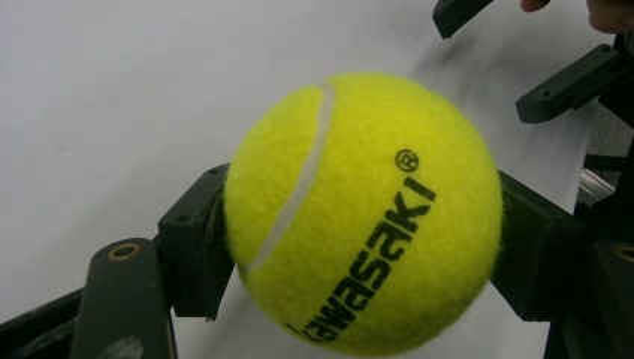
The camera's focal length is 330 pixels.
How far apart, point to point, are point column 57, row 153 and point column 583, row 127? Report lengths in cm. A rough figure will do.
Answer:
33 cm.
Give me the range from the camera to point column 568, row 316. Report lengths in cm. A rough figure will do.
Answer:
7 cm.
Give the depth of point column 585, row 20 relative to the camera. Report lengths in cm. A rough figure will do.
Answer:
30 cm.
